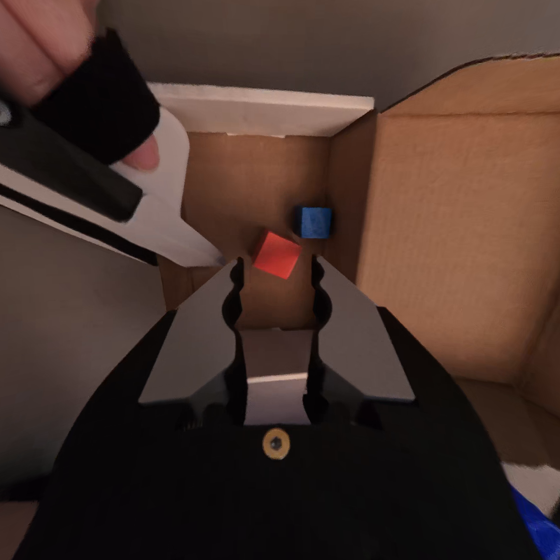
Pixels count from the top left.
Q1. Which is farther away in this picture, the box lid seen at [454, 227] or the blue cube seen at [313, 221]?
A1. The blue cube is further.

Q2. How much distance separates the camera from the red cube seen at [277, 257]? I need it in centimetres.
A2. The camera is 14.6 cm from the red cube seen at [277, 257].

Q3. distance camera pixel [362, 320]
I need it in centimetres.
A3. I'd estimate 8.8 cm.

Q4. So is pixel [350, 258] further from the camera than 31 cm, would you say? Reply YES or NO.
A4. NO.

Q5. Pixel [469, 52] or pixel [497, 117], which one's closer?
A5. Pretty sure it's pixel [497, 117].

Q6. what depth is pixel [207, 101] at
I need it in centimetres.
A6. It's roughly 10.1 cm from the lens.

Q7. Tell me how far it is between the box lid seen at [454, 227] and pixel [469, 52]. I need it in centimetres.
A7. Somewhere around 13.4 cm.

